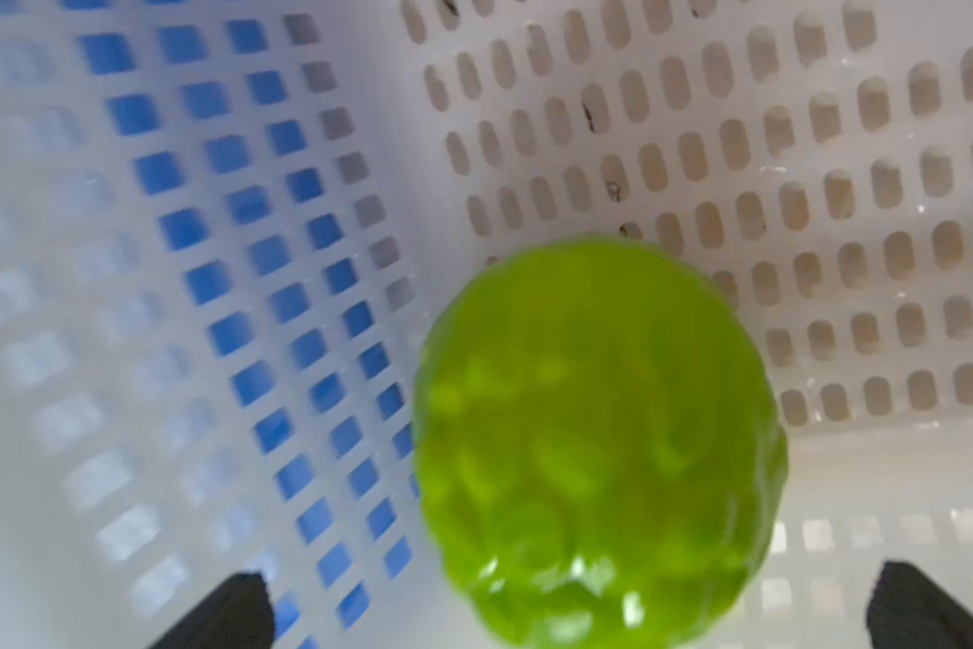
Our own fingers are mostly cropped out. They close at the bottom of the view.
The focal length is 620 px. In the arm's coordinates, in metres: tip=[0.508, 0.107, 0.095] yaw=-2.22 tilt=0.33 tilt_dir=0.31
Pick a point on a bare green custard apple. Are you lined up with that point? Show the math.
Bare green custard apple: at (592, 455)
Spot straight below the gripper: (573, 581)
Offset right in the image ≈ 0.003 m
Offset up in the image ≈ 0.020 m
Image right, in the arm's axes = (cos(yaw), sin(yaw)) = (cos(-2.22), sin(-2.22)) = (-0.605, -0.797)
Image up, in the arm's axes = (-sin(yaw), cos(yaw)) = (0.797, -0.605)
Move = offset right × image right + offset up × image up = 0.003 × (-0.605, -0.797) + 0.020 × (0.797, -0.605) = (0.014, -0.014) m
Goal = tip + move = (0.508, 0.107) + (0.014, -0.014) = (0.522, 0.093) m
Length of the move = √(0.014² + (-0.014)²) = 0.01980 m
Lined up (within 0.02 m)? 0.01980 < 0.02, so yes
